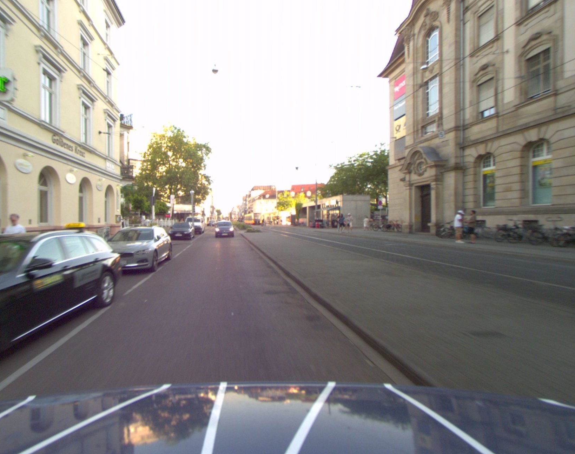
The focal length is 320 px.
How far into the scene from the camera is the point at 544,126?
19.6 meters

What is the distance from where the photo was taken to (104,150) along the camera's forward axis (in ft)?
57.5

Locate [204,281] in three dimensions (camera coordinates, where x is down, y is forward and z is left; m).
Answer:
(1.52, 8.66, 2.38)

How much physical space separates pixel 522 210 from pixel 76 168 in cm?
2427

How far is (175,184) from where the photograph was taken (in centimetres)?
4329

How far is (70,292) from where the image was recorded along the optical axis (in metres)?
4.29

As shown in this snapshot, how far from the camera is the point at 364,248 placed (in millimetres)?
17187

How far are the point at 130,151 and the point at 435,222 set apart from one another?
52.9 m

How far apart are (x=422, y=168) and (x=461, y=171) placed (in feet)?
13.0

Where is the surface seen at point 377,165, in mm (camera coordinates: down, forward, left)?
(-9295, 51490, -12685)

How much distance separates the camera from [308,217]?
217 ft

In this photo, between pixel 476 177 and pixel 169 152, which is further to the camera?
pixel 169 152

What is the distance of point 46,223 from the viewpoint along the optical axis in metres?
11.3

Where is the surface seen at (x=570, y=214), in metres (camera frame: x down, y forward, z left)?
(-0.60, 18.35, -13.08)

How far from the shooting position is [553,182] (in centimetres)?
1935

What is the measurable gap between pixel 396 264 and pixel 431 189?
18786mm

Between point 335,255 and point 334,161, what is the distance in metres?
52.2

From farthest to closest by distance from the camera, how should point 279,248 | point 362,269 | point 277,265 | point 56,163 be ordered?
point 279,248, point 56,163, point 277,265, point 362,269

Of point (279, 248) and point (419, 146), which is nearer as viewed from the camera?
point (279, 248)

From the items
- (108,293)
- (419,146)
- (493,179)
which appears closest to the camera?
(108,293)

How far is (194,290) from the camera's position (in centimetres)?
751

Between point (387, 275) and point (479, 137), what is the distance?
761 inches

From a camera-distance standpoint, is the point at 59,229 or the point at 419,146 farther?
the point at 419,146
